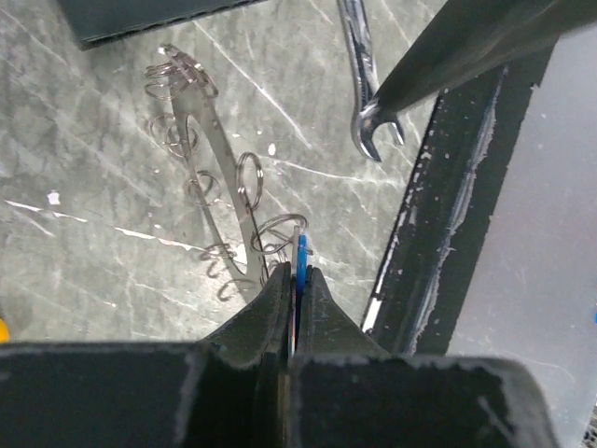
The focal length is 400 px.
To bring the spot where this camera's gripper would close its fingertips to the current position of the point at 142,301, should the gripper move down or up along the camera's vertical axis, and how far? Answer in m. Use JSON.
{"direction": "down", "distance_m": 0.034}

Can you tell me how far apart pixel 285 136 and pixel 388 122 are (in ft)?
0.31

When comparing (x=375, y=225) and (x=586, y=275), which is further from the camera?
(x=586, y=275)

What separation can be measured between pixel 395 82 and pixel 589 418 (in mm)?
730

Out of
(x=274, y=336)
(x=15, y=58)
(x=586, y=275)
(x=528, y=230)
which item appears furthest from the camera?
(x=586, y=275)

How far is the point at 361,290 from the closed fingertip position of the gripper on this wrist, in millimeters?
221

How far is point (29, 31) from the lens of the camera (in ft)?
0.74

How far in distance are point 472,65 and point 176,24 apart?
0.21 metres

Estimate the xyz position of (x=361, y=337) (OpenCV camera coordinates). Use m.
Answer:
(0.013, 0.024, 0.083)

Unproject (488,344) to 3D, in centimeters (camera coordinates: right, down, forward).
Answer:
(21.8, 13.9, 44.9)

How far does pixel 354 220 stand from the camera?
343 millimetres

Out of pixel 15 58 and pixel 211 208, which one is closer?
pixel 15 58

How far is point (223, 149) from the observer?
284 millimetres

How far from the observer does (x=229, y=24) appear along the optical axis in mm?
271

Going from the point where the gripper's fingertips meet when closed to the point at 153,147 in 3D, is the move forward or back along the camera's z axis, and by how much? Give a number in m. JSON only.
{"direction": "forward", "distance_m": 0.115}

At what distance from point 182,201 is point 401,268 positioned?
20.8 centimetres

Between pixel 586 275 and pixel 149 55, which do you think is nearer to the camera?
pixel 149 55

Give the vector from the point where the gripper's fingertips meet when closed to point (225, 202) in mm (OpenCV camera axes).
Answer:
(-53, -34, 142)

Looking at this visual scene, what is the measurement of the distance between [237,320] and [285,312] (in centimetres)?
1.2

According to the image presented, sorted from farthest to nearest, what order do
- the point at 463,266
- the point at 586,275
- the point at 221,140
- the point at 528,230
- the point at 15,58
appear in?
the point at 586,275, the point at 528,230, the point at 463,266, the point at 221,140, the point at 15,58

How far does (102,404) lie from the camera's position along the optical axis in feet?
0.10

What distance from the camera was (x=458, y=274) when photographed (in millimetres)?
405

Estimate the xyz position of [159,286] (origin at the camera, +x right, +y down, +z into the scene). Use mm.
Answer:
(-95, 43, 280)

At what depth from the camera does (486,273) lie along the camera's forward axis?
16.77 inches

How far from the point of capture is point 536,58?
0.40m

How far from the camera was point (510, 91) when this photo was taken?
394 mm

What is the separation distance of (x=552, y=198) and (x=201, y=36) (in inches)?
16.58
